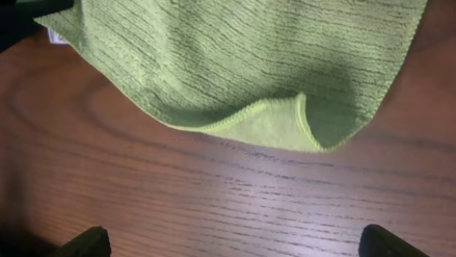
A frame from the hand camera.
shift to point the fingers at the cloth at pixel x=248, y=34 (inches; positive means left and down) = (-0.4, -1.3)
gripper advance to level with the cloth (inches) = 6.3
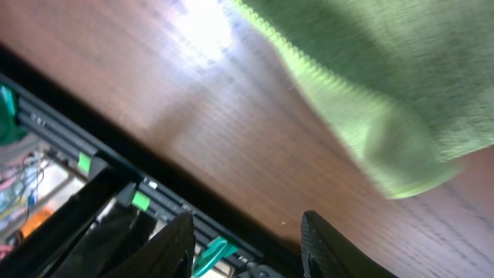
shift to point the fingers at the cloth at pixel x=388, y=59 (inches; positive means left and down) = (-2.7, -2.2)
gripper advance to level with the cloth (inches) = 2.1
